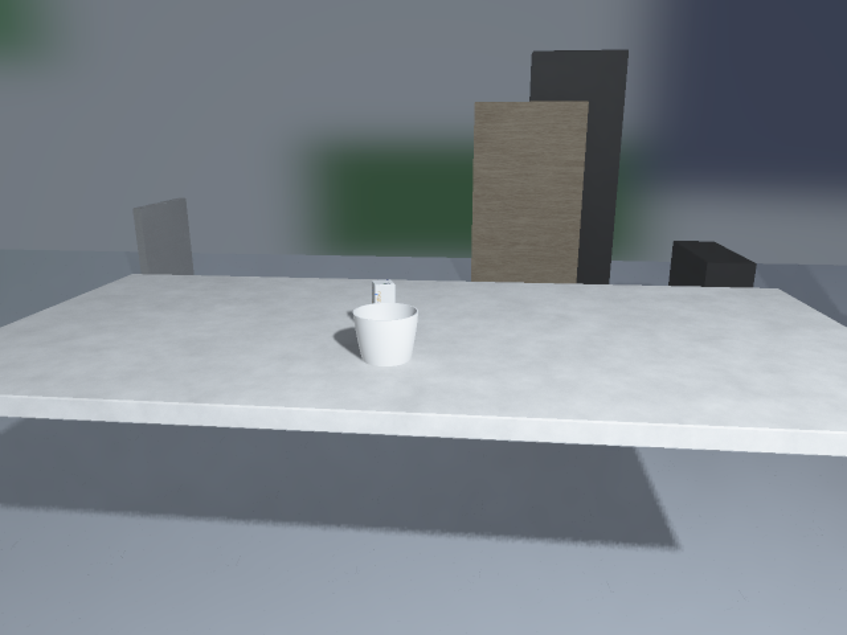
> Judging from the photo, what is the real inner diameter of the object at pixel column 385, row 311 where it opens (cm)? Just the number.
8.7
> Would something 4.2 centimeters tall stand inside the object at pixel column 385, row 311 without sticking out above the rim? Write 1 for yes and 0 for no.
1
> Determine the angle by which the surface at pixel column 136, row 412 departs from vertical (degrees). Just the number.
0
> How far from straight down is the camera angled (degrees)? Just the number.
73
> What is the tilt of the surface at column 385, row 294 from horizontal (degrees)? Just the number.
90
